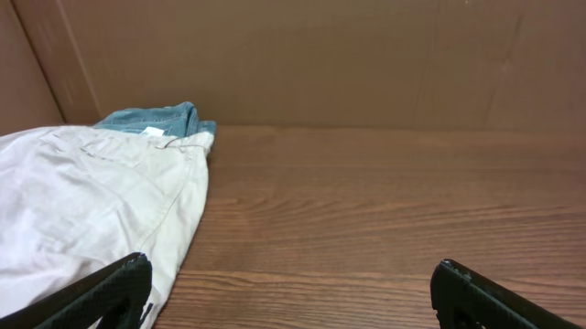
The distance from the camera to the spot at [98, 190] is 352 mm.
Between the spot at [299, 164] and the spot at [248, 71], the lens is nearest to the spot at [299, 164].
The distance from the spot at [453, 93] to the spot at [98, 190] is 618 mm.
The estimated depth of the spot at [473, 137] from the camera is 591 mm.
